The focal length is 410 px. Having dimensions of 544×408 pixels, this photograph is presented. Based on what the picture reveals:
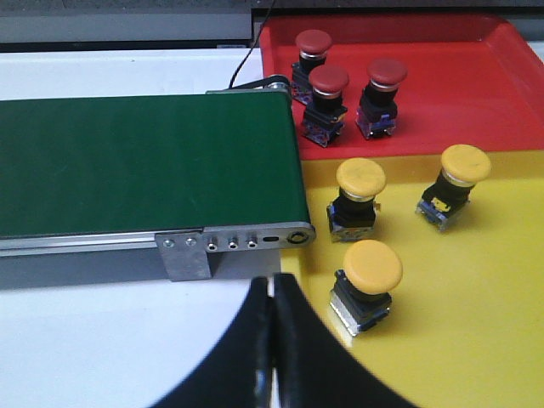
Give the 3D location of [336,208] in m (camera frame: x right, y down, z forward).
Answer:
(0.052, 0.011, 0.350)

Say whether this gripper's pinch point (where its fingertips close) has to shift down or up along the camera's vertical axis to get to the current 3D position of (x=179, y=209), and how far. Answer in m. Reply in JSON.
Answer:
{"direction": "up", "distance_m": 0.021}

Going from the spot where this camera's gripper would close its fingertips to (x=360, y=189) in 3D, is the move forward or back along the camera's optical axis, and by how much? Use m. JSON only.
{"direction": "forward", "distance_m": 0.190}

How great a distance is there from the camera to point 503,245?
1.206 ft

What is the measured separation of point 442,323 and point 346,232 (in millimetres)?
101

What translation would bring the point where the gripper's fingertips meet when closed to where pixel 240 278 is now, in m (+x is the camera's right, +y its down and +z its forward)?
(-0.029, 0.038, 0.233)

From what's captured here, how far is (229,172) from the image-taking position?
0.327m

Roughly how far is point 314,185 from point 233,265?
0.375ft

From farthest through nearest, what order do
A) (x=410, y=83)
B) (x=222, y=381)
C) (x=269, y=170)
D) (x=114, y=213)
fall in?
(x=410, y=83) → (x=269, y=170) → (x=114, y=213) → (x=222, y=381)

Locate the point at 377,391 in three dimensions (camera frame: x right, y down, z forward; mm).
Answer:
(15, 29, 63)

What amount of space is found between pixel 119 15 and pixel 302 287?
0.419 metres

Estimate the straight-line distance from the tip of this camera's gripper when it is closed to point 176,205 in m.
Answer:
0.204

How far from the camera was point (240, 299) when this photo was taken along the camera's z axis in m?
0.338

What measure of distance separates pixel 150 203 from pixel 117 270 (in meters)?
0.083

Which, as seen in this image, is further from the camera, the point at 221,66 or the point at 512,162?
the point at 221,66

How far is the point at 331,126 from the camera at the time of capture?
1.371 feet

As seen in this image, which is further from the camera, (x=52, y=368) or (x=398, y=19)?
(x=398, y=19)

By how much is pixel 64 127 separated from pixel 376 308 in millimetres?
292

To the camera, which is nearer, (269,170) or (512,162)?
(269,170)

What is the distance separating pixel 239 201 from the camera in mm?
309

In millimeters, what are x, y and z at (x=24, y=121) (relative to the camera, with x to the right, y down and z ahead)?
(-215, -63, 360)

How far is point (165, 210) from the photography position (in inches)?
11.94

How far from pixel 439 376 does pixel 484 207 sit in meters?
0.172

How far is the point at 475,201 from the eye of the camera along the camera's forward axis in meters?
0.399

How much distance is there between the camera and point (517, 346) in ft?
1.021

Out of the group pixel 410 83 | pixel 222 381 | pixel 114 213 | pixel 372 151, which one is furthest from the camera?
pixel 410 83

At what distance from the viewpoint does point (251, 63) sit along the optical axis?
54.3 cm
